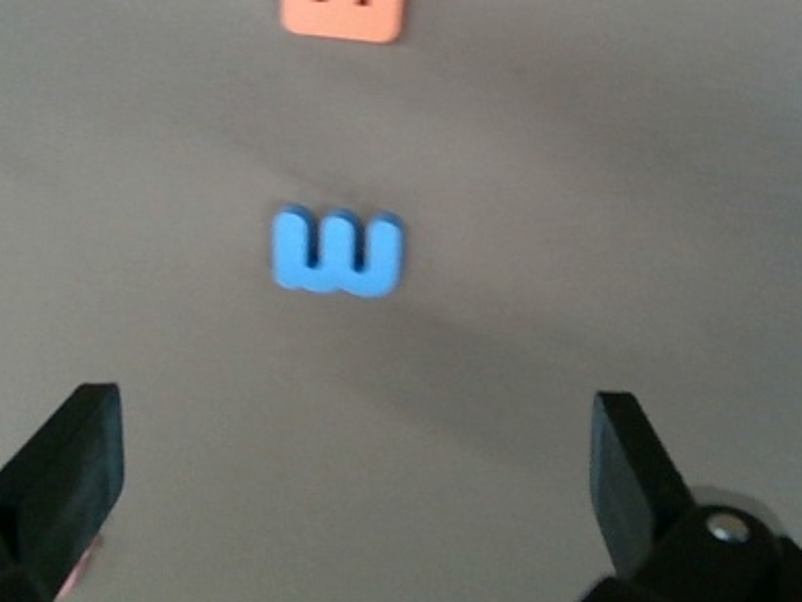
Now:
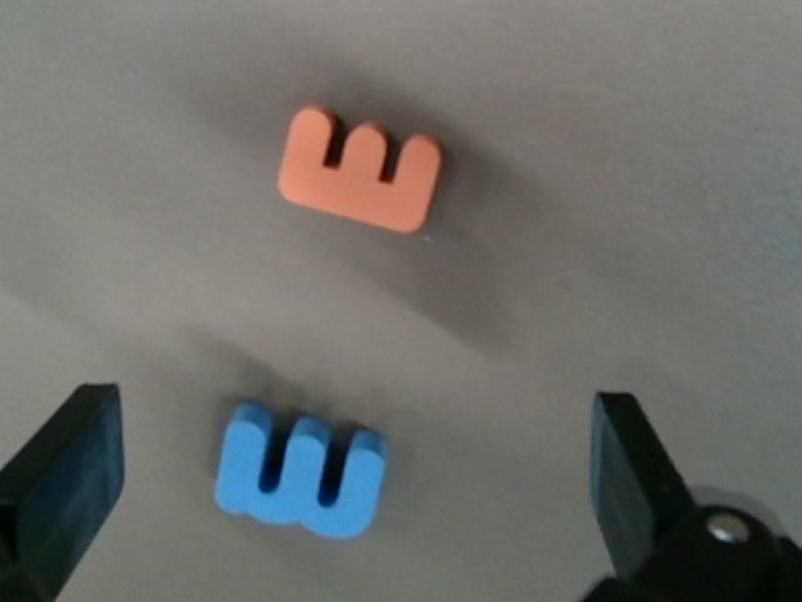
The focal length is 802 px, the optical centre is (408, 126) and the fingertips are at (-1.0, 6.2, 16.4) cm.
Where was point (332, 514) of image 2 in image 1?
[366, 278]
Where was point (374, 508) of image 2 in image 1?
[397, 270]
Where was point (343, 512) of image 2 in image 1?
[374, 276]
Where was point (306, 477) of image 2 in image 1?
[341, 251]
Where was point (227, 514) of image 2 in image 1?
[286, 289]
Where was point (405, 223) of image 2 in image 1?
[382, 35]
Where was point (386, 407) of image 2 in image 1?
[397, 189]
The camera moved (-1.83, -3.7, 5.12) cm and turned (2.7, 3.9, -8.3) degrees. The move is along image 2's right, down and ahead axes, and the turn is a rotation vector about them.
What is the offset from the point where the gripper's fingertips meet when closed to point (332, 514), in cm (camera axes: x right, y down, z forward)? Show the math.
In image 1: (366, 278)
Lens distortion: small
Corrected for the turn = (366, 278) rotated by (-2.7, -3.9, 8.3) degrees = (286, 307)
Disparity in y = 307 − 514 = -207 px
Pixels from centre = 307 − 126 = 181 px
Depth = (focal length × move down − pixels from centre × move ahead) ÷ disparity = (802 × (-3.7) − 181 × 5.12) ÷ (-207) = (-2967.4 − 926.72) ÷ (-207) = -3894.12 ÷ (-207) = 18.8 cm
Right of the camera = (x − centre x) × depth ÷ focal length = (332 − 408) × 18.8 ÷ 802 = -1.8 cm
Down from the camera = (y − centre y) × depth ÷ focal length = (514 − 126) × 18.8 ÷ 802 = 9.1 cm
From the fingertips = (right, down, depth) − fingertips = (-1.8, 9.1, 18.8) − (-1.0, 6.2, 16.4) = (-0.8, 2.9, 2.4) cm
Between the fingers? no
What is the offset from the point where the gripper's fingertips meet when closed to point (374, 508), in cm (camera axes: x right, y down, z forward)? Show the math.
In image 1: (397, 270)
Lens distortion: small
Corrected for the turn = (397, 270) rotated by (-2.7, -3.9, 8.3) degrees = (318, 303)
Disparity in y = 303 − 508 = -205 px
Pixels from centre = 303 − 126 = 177 px
Depth = (focal length × move down − pixels from centre × move ahead) ÷ disparity = (802 × (-3.7) − 177 × 5.12) ÷ (-205) = (-2967.4 − 906.24) ÷ (-205) = -3873.64 ÷ (-205) = 18.9 cm
Right of the camera = (x − centre x) × depth ÷ focal length = (374 − 408) × 18.9 ÷ 802 = -0.8 cm
Down from the camera = (y − centre y) × depth ÷ focal length = (508 − 126) × 18.9 ÷ 802 = 9.0 cm
From the fingertips = (right, down, depth) − fingertips = (-0.8, 9.0, 18.9) − (-1.0, 6.2, 16.4) = (0.2, 2.8, 2.5) cm
Between the fingers? no
